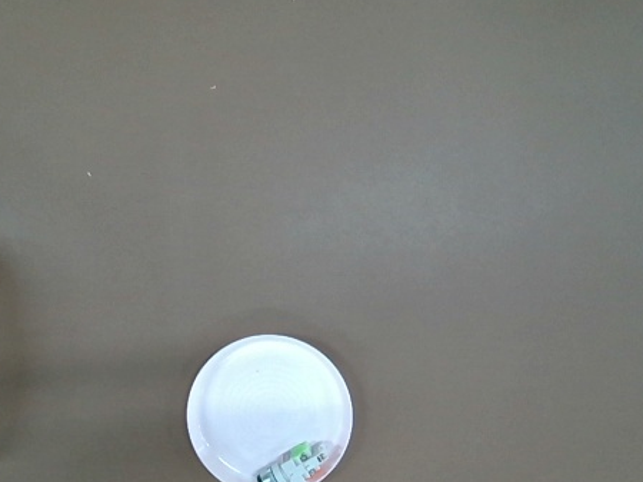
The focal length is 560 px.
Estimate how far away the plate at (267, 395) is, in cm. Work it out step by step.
True size ≈ 18.4 cm
Edges: (187, 416), (352, 416)
Size in the image = 352 − 187 = 165 px
Distance from the camera = focal length × true size / size in the image = 560 × 18.4 / 165 = 62.4 cm
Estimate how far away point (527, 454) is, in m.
0.635
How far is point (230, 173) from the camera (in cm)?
61.3
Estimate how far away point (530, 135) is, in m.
0.604
